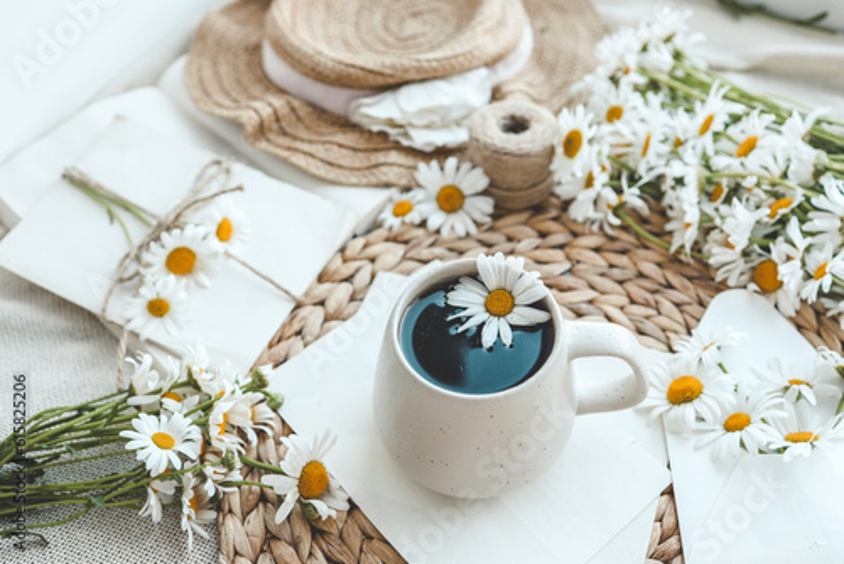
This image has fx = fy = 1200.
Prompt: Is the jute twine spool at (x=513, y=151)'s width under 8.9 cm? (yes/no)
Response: Yes.

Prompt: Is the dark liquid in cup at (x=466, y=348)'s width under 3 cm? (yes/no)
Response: No.

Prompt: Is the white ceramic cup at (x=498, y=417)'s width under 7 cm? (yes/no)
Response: No.

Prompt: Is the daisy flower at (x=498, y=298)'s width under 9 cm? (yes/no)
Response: Yes.

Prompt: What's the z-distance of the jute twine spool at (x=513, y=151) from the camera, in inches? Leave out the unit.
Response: 26.4

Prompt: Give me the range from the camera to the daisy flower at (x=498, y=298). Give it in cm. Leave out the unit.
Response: 54.6

